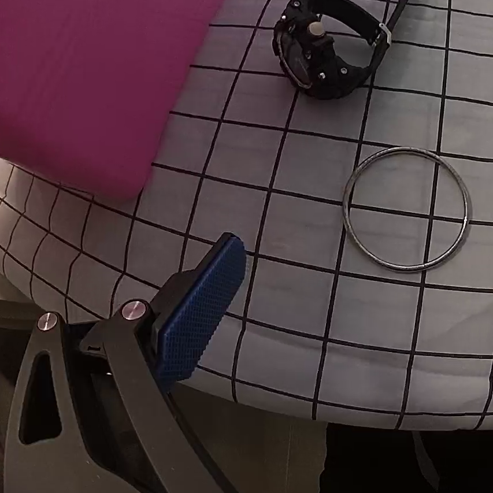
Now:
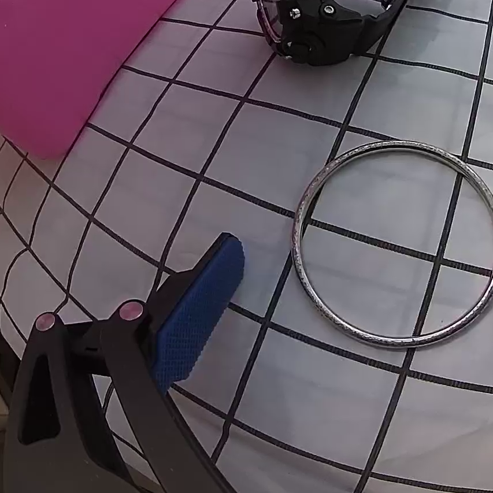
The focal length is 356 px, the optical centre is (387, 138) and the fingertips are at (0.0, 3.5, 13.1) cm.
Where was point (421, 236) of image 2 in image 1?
[419, 204]
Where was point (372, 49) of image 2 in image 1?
[367, 81]
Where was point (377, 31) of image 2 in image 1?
[371, 71]
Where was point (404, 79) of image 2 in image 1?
[392, 103]
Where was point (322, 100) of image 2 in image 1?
[341, 124]
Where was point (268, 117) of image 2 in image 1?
[307, 141]
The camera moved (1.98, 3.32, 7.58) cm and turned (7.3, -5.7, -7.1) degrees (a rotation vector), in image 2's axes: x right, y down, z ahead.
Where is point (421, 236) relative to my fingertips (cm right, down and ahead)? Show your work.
Match in image 1: (419, 204)
Lens distortion: small
Without the rotation = (419, 204) rotated by (-7.3, 5.7, 7.1) degrees = (445, 259)
Parallax in x = 445 - 421 = 24 px
Pixels from centre = 445 - 387 = 58 px
Depth = (focal length * move right - pixels from centre * move ahead) / parallax = (356 * 1.98 - 58 * 7.58) / 24 = (704.88 - 439.64) / 24 = 265.24 / 24 = 11.1 cm
Right of the camera = (x - centre x) * depth / focal length = (421 - 387) * 11.1 / 356 = 1.1 cm
Down from the camera = (y - centre y) * depth / focal length = (236 - 138) * 11.1 / 356 = 3.1 cm
From the fingertips = (right, down, depth) - fingertips = (1.1, 3.1, 11.1) - (0.0, 3.5, 13.1) = (1.1, -0.4, -2.0) cm
Between the fingers? yes
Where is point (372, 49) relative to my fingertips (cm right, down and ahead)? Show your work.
Match in image 1: (367, 81)
Lens distortion: small
Without the rotation = (367, 81) rotated by (-7.3, 5.7, 7.1) degrees = (407, 127)
Parallax in y = 127 - 49 = 78 px
Pixels from centre = 127 - 138 = -11 px
Depth = (focal length * move down - pixels from centre * move ahead) / parallax = (356 * 3.32 - (-11) * 7.58) / 78 = (1181.92 - (-83.38)) / 78 = 1265.3 / 78 = 16.2 cm
Right of the camera = (x - centre x) * depth / focal length = (372 - 387) * 16.2 / 356 = -0.7 cm
Down from the camera = (y - centre y) * depth / focal length = (49 - 138) * 16.2 / 356 = -4.0 cm
From the fingertips = (right, down, depth) - fingertips = (-0.7, -4.0, 16.2) - (0.0, 3.5, 13.1) = (-0.7, -7.5, 3.1) cm
Between the fingers? no
